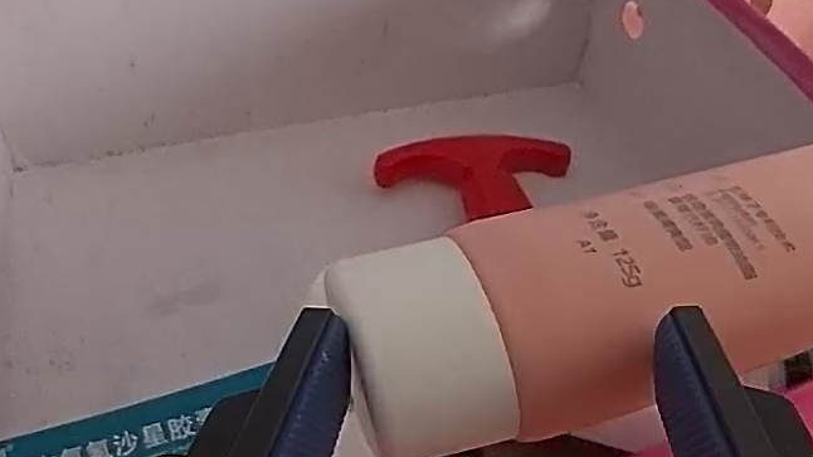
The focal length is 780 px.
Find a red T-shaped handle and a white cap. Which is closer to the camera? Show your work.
Red T-shaped handle: pixel (478, 180), depth: about 30.7 cm
White cap: pixel (420, 350), depth: about 11.7 cm
Depths: 11.7 < 30.7
Closer: white cap
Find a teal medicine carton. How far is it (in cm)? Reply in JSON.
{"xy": [86, 456], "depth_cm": 16.9}
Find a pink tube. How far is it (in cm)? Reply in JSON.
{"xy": [628, 286], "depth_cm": 12.9}
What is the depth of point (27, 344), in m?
0.237
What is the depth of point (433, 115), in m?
0.369
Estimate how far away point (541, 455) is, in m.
0.230
